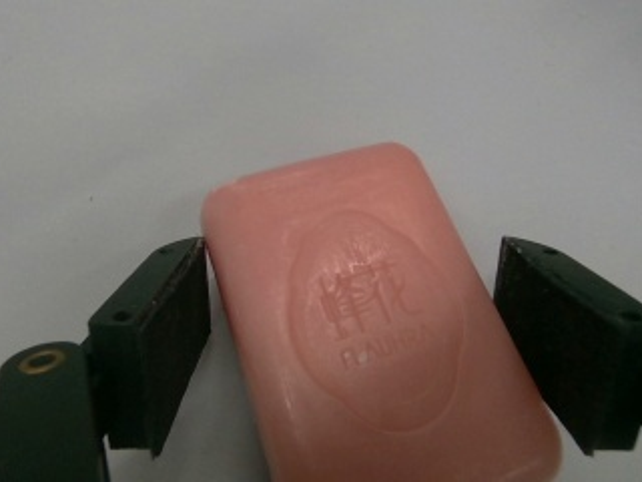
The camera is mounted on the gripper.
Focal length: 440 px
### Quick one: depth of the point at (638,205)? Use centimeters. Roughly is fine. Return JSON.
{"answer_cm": 13}

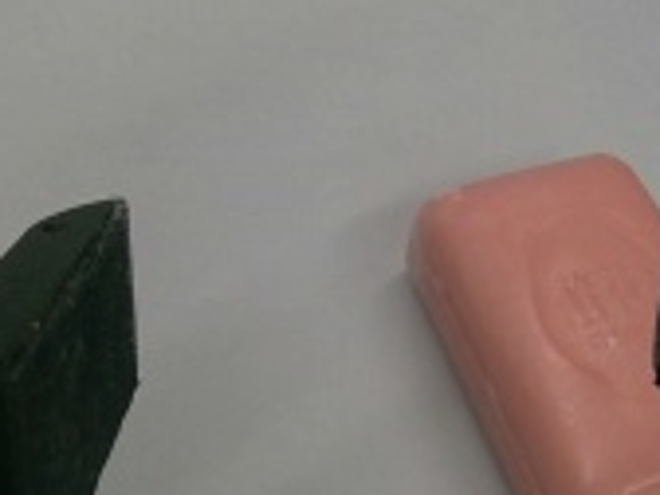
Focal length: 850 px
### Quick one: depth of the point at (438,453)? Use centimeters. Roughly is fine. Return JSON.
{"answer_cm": 18}

